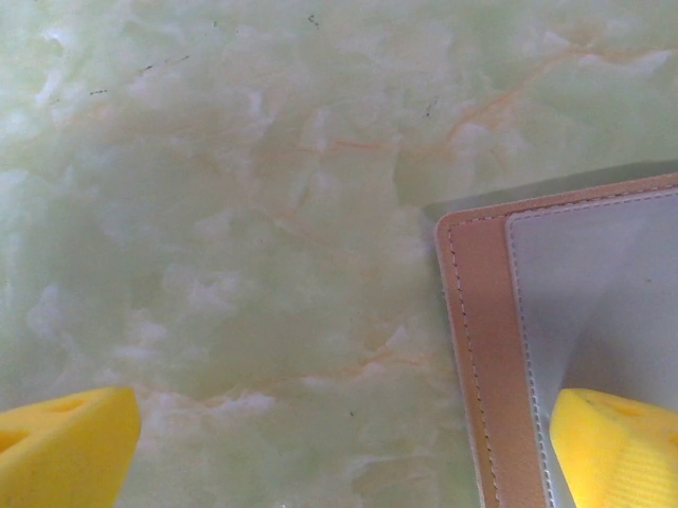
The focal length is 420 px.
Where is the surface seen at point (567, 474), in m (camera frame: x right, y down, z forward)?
(0.049, 0.047, 0.088)

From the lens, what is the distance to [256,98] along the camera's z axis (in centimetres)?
11.7

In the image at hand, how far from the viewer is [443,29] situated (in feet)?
0.369

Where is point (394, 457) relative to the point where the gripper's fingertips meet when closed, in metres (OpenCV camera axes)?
(0.013, 0.021, 0.007)

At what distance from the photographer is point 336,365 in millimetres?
107

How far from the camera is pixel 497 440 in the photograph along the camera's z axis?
10.0cm

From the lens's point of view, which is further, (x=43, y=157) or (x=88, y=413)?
(x=43, y=157)

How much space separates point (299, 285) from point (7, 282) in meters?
0.088

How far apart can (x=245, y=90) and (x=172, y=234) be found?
46mm

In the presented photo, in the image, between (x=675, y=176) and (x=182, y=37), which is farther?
(x=182, y=37)

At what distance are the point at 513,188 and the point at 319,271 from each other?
0.054 meters

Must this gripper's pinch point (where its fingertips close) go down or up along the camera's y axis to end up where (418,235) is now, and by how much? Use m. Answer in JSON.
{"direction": "up", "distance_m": 0.034}

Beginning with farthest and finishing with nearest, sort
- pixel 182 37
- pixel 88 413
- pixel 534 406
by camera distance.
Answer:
1. pixel 182 37
2. pixel 534 406
3. pixel 88 413

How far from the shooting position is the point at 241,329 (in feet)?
0.364

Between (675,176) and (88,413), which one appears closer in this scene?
(88,413)

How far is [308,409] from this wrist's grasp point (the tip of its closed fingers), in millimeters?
17

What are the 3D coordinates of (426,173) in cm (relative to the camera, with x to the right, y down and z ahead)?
(2.3, -2.1, 10.9)

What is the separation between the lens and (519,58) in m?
0.109

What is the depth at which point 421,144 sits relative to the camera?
0.110m

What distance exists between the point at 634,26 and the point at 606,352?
0.273 ft

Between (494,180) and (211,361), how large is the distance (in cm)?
8.8

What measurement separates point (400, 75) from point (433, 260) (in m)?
0.051

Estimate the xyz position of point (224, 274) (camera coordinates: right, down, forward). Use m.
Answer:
(-0.031, 0.006, 0.113)

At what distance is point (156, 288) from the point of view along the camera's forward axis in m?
0.115

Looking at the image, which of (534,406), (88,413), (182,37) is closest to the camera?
(88,413)

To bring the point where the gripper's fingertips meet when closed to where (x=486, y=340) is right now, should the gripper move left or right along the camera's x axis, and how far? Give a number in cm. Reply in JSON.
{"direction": "right", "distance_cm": 3.5}

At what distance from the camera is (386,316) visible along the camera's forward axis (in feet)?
0.349
